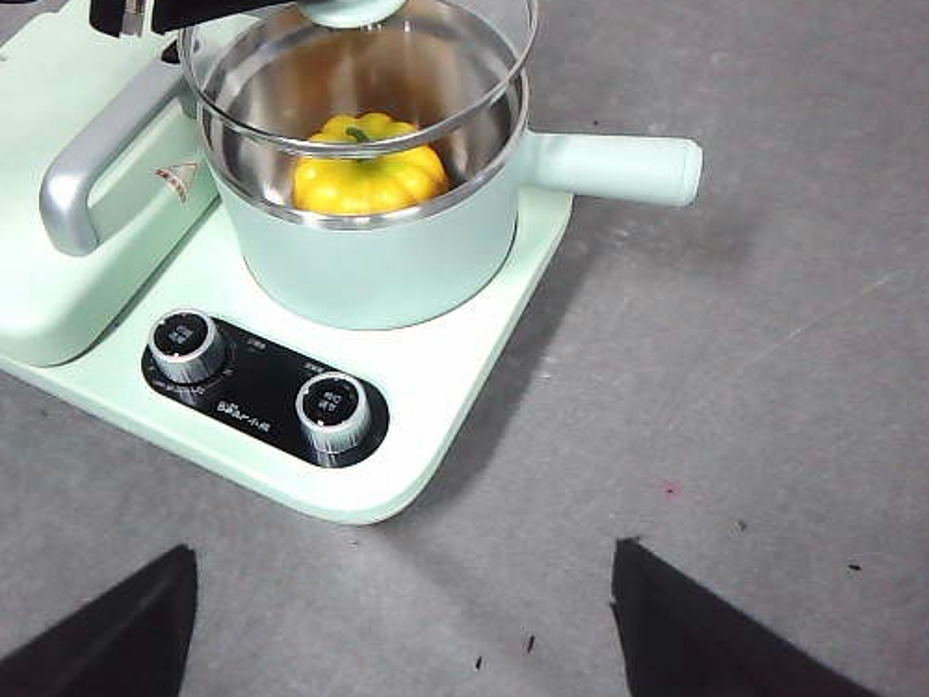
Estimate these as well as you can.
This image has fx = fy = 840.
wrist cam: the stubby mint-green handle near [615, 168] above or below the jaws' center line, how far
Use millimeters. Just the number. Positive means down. -18
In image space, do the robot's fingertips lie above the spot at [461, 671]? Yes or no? yes
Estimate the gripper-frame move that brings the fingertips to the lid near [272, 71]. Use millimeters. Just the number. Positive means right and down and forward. (-66, -59, 348)
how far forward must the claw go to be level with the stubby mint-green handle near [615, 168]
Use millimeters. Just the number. 300
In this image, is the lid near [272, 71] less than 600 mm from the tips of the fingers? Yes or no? yes
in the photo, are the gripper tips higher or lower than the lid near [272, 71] lower
